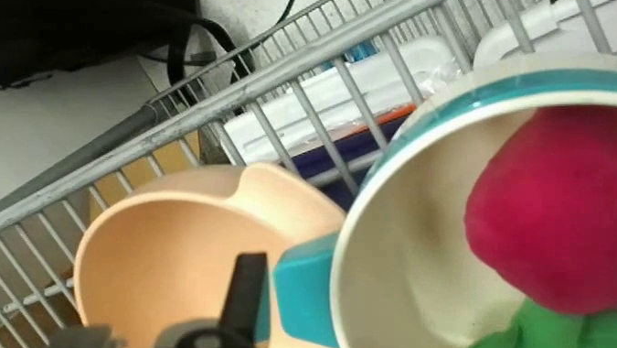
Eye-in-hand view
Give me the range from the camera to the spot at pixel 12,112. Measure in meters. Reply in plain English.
From the lens, the spot at pixel 12,112 is about 0.902 m away.
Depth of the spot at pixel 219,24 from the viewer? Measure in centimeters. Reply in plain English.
In camera coordinates, the spot at pixel 219,24 has a depth of 110.6 cm.
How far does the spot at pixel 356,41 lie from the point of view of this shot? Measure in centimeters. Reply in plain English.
In this image, the depth of the spot at pixel 356,41 is roughly 24.5 cm.
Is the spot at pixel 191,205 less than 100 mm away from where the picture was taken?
Nope
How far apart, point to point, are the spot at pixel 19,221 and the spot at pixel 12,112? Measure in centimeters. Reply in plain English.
Measured in 3D, the distance from the spot at pixel 19,221 to the spot at pixel 12,112 is 60.6 cm.
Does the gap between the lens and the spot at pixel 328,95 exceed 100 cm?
Nope
